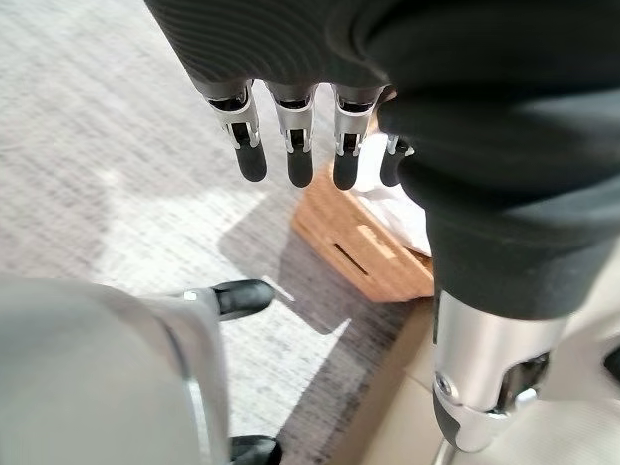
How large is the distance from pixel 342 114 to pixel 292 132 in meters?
0.029

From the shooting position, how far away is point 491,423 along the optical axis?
78 mm

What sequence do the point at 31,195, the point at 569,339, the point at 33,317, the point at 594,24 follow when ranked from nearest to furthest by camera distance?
the point at 594,24 → the point at 33,317 → the point at 569,339 → the point at 31,195

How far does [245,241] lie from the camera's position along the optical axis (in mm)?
617

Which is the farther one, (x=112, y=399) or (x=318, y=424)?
(x=318, y=424)

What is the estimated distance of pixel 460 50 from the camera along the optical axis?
4.8cm

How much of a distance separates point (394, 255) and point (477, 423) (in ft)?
1.311

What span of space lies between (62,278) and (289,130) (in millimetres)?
543

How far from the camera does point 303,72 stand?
87 millimetres

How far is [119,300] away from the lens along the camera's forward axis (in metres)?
0.191

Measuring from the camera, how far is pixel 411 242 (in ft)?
1.827

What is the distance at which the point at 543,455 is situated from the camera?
32.2cm

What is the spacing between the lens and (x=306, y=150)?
169 mm

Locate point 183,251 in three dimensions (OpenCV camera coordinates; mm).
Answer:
(-232, 35, 577)

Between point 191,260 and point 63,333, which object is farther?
point 191,260

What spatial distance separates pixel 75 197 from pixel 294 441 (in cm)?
57.8

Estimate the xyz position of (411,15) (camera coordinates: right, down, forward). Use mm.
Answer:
(16, -35, 51)

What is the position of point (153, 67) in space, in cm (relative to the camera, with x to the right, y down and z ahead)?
(-31.1, -32.8, 64.7)

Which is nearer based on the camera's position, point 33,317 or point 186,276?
point 33,317

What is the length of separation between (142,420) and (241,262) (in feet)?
1.472

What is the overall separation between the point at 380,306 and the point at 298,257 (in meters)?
0.213

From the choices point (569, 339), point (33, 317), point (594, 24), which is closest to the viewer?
point (594, 24)

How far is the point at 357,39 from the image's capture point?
0.063m
